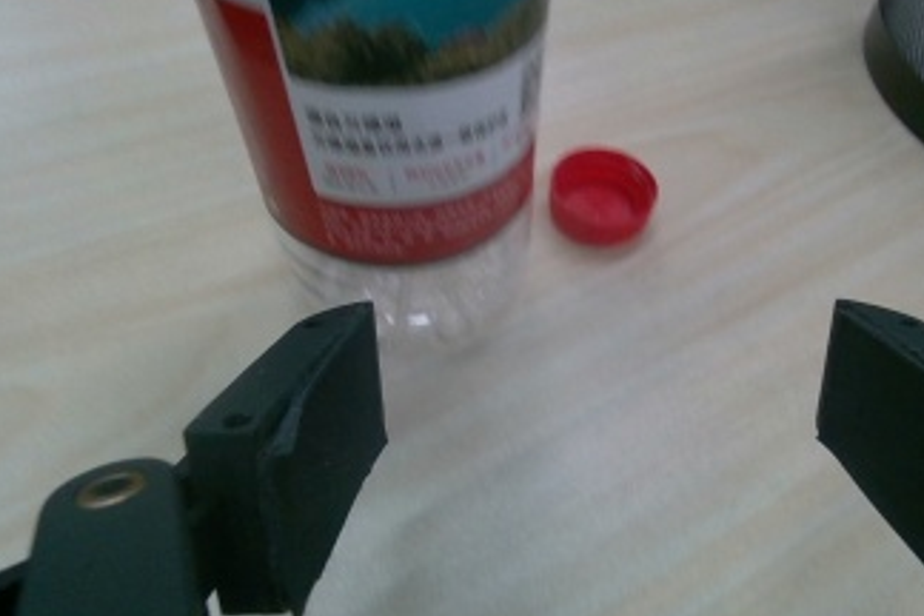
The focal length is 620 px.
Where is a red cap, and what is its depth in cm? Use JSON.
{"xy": [603, 186], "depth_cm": 19.9}
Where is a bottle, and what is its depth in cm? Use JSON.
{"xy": [380, 49], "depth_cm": 9.1}
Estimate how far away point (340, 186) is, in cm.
11.2
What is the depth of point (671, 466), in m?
0.151
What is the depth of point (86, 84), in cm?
20.7
